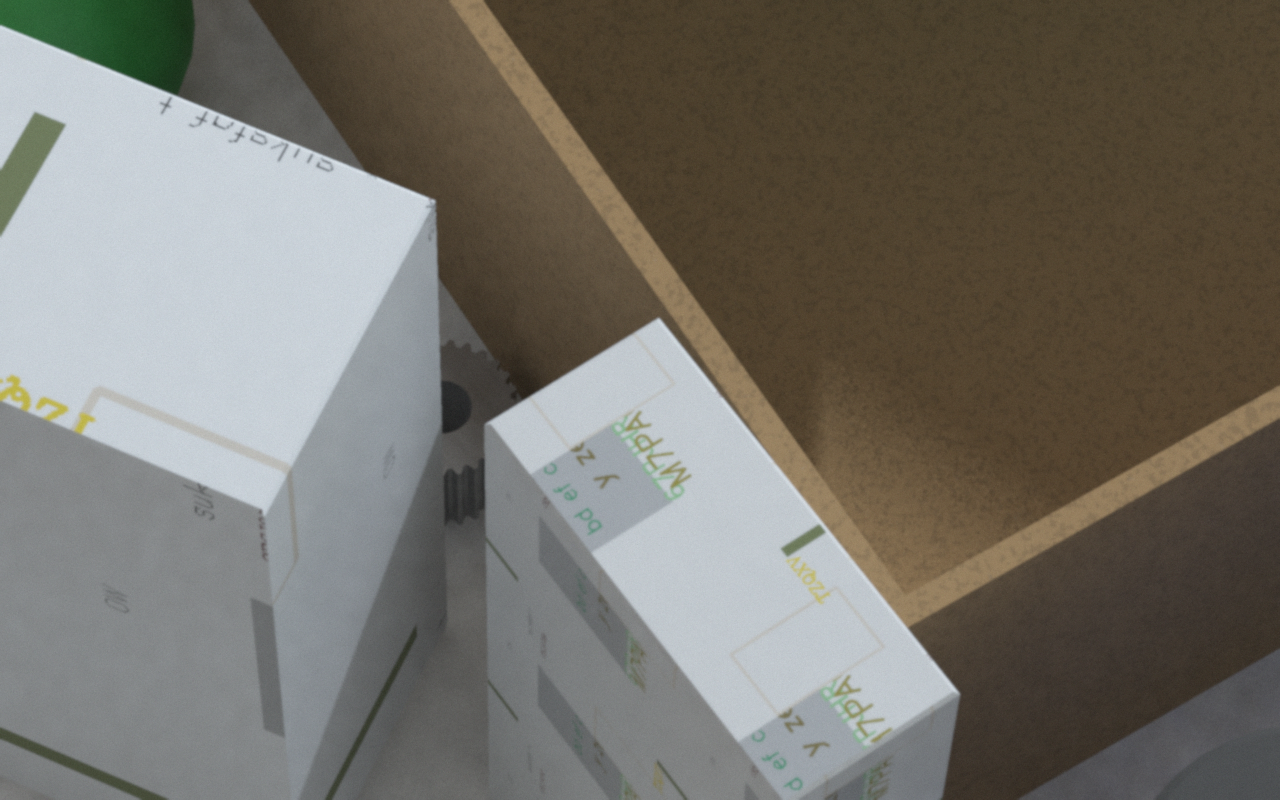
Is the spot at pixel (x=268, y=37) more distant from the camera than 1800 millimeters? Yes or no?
No
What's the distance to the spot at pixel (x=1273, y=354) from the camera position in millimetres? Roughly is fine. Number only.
1131
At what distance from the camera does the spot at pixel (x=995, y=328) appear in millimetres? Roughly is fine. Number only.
1132
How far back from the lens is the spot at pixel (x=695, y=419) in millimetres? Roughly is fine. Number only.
940
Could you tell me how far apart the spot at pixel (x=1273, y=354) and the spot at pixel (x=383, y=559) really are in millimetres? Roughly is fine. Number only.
216
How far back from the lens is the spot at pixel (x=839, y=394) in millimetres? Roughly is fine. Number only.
1124
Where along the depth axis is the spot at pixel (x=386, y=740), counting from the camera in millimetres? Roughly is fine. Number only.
1089
